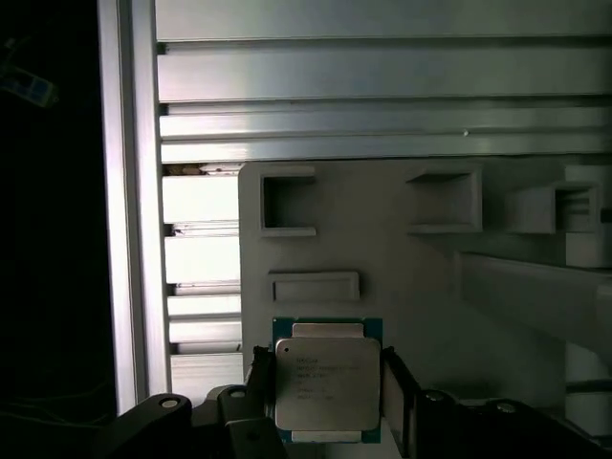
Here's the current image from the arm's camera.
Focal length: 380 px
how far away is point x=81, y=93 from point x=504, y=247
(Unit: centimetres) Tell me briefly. From point x=504, y=247 to point x=81, y=93 it is 118.5 centimeters.
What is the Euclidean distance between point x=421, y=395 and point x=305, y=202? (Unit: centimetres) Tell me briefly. The distance from point x=421, y=395 to point x=305, y=202 is 15.4 centimeters.
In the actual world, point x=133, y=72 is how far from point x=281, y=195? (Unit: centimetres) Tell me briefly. As the crow flies, point x=133, y=72 to point x=281, y=195 is 12.8 centimeters.
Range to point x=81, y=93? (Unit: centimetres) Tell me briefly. From where the picture was taken, point x=81, y=93 is about 105.9 centimeters away.
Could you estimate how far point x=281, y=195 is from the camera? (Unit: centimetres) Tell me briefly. The depth of point x=281, y=195 is 24.5 centimeters.
